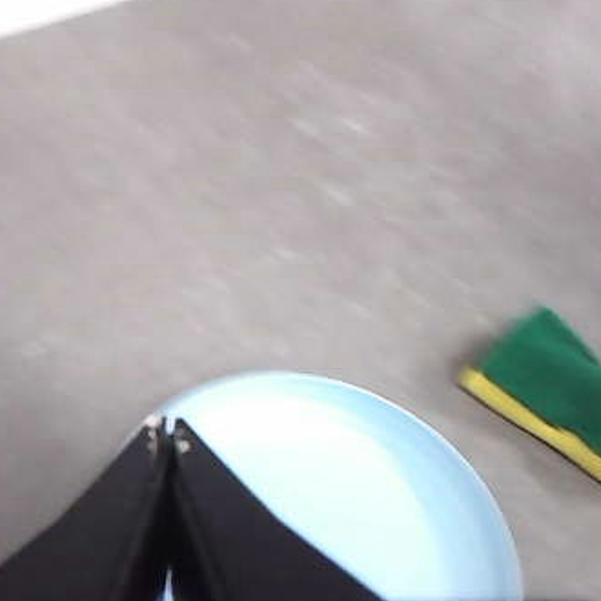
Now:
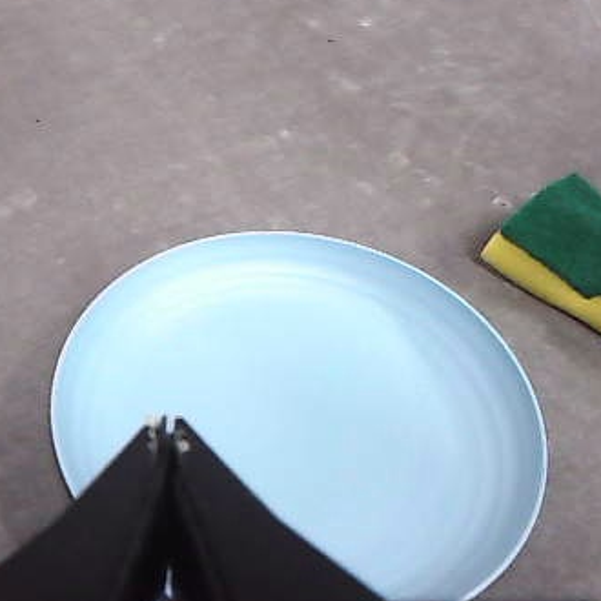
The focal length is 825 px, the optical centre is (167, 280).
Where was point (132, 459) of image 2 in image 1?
on the gripper
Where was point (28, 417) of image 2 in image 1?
hidden
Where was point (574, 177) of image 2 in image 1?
[545, 311]
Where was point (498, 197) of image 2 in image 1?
[480, 317]
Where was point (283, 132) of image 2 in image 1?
[283, 251]
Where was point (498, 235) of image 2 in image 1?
[476, 372]
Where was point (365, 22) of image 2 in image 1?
[354, 124]
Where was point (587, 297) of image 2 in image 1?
[557, 429]
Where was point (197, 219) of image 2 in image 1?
[211, 349]
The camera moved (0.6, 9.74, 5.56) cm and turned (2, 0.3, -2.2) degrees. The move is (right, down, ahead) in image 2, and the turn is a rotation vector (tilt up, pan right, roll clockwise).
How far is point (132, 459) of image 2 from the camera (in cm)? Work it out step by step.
Match in image 1: it moves with the camera, so can't triangulate
Estimated depth ≈ 11.3 cm
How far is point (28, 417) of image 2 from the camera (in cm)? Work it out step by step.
Match in image 1: hidden, so can't triangulate
Estimated depth ≈ 36.4 cm
